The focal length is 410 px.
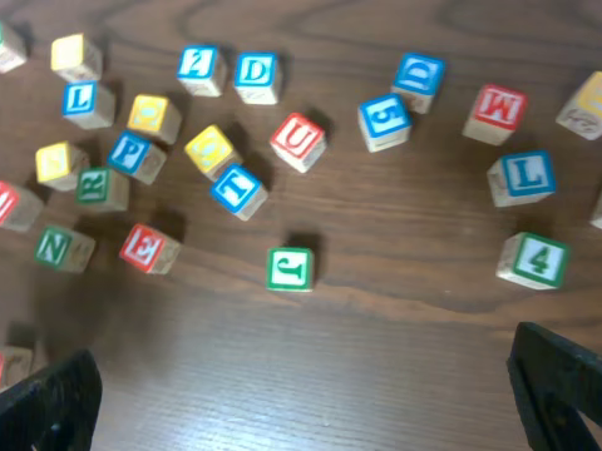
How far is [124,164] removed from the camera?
328 millimetres

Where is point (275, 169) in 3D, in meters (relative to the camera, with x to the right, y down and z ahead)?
(-0.022, -0.047, 0.341)

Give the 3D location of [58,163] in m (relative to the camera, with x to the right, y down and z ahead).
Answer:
(-0.206, -0.053, 0.338)

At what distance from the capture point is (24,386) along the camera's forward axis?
7.1 cm

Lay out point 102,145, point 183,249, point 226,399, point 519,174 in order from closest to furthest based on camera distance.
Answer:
point 519,174 → point 226,399 → point 183,249 → point 102,145

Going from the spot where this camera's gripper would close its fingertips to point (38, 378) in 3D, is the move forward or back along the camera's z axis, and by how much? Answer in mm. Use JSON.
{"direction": "back", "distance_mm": 21}

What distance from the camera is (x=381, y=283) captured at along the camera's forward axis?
311 mm

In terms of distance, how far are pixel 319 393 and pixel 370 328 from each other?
61mm

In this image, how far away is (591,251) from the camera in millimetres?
294

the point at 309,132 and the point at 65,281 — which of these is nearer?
the point at 309,132

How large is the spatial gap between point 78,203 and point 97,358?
5.10 inches

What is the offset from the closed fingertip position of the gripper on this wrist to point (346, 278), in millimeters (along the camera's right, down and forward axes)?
(38, 7, 221)

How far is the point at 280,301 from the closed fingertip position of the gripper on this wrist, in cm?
22.6

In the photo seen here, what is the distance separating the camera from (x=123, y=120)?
372 millimetres

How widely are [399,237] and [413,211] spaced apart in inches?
0.92

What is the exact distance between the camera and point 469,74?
33.2cm

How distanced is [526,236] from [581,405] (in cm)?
22.7

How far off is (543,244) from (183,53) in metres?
0.312

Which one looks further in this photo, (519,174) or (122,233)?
(122,233)

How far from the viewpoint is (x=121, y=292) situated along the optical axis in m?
0.340

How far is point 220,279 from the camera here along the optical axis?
0.330m

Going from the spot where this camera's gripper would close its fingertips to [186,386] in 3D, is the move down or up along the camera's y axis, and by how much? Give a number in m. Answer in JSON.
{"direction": "down", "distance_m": 0.092}

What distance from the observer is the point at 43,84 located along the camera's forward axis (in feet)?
1.291

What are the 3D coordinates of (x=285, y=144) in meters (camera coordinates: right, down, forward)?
(-0.012, -0.062, 0.311)

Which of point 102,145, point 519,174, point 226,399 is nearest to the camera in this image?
point 519,174

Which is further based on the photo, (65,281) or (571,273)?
(65,281)

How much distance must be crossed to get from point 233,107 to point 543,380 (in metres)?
0.325
